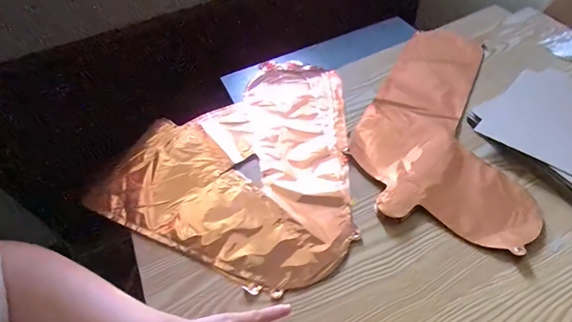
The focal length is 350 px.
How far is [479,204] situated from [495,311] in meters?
0.13

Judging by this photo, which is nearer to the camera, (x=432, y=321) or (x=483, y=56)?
(x=432, y=321)

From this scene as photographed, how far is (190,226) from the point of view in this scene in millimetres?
441

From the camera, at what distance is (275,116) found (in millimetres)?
546

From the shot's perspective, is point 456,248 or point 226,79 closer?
point 456,248

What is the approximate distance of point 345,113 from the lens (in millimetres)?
556

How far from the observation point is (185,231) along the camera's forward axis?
43.9 centimetres

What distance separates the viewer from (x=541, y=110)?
523 millimetres

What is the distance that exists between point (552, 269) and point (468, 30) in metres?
0.45

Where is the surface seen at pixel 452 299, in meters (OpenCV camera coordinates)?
(0.175, 0.146, 0.370)

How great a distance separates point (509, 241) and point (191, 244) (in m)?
0.37

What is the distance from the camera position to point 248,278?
0.40m

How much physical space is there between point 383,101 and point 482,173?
0.19 metres

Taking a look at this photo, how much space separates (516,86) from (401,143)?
0.684 feet

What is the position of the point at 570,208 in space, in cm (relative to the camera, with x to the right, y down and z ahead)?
(34.3, 5.8, 42.4)

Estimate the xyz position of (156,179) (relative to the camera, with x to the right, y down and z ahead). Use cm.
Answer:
(-18.3, 2.7, 49.6)

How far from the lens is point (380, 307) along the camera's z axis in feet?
1.22

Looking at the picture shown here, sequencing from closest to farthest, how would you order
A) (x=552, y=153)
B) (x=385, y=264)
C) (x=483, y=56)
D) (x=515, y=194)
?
(x=385, y=264), (x=515, y=194), (x=552, y=153), (x=483, y=56)

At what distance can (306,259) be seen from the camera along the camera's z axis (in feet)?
1.33

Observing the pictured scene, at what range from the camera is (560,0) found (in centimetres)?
65.7

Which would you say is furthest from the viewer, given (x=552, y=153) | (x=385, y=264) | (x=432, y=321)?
(x=552, y=153)

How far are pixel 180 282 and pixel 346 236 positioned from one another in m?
0.20
